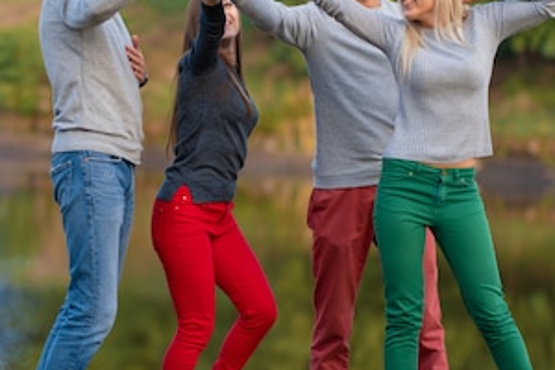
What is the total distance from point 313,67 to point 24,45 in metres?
43.4

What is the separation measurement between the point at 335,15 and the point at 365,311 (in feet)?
48.6

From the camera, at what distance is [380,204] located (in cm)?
923

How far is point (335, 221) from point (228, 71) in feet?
1.98

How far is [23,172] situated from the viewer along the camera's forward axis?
150 feet

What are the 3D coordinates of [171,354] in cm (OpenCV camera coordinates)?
(-34, 54, 1006)

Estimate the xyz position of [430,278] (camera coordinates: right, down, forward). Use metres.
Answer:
(0.49, 0.30, 10.05)

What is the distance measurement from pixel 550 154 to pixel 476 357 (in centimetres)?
2656

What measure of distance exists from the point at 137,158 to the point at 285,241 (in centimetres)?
2123

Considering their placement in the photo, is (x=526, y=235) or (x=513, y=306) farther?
(x=526, y=235)

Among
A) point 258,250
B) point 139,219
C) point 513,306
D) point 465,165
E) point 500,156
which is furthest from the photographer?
point 500,156

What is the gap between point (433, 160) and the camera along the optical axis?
9.15m

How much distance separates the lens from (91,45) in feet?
30.6

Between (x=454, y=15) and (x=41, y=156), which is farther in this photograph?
(x=41, y=156)

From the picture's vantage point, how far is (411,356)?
30.5 ft

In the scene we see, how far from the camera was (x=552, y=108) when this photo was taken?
51410 millimetres

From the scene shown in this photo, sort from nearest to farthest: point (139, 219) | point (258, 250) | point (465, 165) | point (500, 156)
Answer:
point (465, 165), point (258, 250), point (139, 219), point (500, 156)

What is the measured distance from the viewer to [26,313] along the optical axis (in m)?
21.6

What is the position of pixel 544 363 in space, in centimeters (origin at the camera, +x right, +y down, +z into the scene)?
(172, 115, 2020)

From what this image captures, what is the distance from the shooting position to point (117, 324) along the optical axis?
2231 cm

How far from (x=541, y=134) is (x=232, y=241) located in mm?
37672

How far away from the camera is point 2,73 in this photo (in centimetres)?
5268

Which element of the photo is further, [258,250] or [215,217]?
[258,250]
